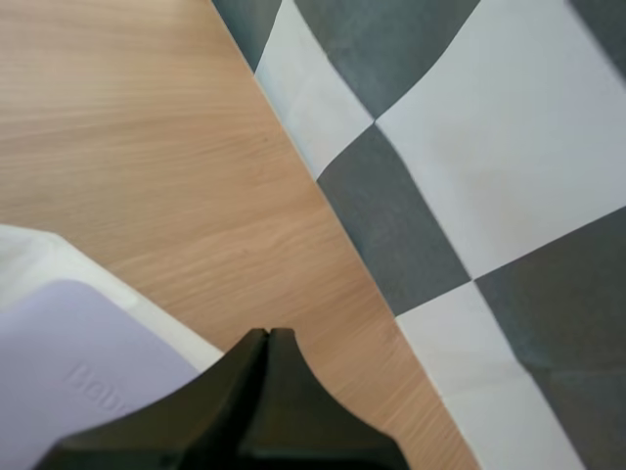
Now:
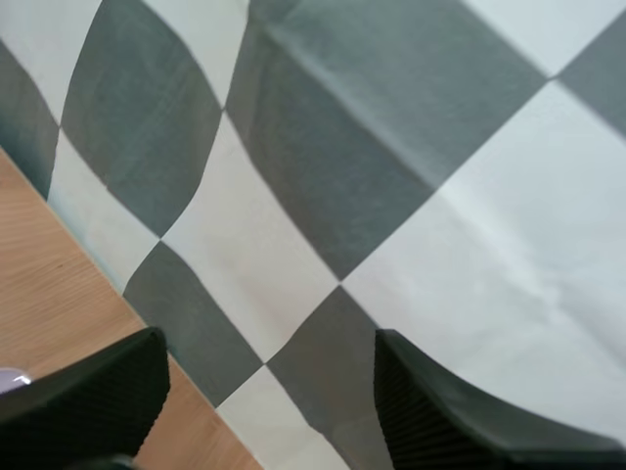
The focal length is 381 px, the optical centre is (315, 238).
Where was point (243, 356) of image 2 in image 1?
[445, 267]
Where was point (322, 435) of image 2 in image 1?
[530, 375]
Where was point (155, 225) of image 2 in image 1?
[371, 104]
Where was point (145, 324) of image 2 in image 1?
[335, 214]
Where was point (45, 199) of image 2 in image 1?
[253, 72]
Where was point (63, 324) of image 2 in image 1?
[266, 194]
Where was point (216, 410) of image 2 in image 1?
[396, 319]
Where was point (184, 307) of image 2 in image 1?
[384, 202]
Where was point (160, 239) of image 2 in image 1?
[374, 121]
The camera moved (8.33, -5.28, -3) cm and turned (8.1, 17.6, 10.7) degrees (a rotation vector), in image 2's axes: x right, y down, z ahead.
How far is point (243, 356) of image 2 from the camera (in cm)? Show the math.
In image 1: (445, 267)
Lens distortion: small
With the camera's turn undone = (445, 267) rotated by (-8.1, -17.6, -10.7) degrees = (333, 306)
Shift in x = 333 - 243 = 90 px
Pixels from centre = 333 - 315 = 18 px
Depth = (focal length * move right - pixels from centre * move ahead) / shift = (381 * 8.33 - 18 * (-3)) / 90 = (3173.73 - (-54)) / 90 = 3227.73 / 90 = 35.9 cm
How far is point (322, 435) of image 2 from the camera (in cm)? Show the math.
In image 1: (530, 375)
Lens distortion: small
With the camera's turn undone = (530, 375) rotated by (-8.1, -17.6, -10.7) degrees = (426, 388)
Shift in x = 426 - 322 = 104 px
Pixels from centre = 426 - 315 = 111 px
Depth = (focal length * move right - pixels from centre * move ahead) / shift = (381 * 8.33 - 111 * (-3)) / 104 = (3173.73 - (-333)) / 104 = 3506.73 / 104 = 33.7 cm
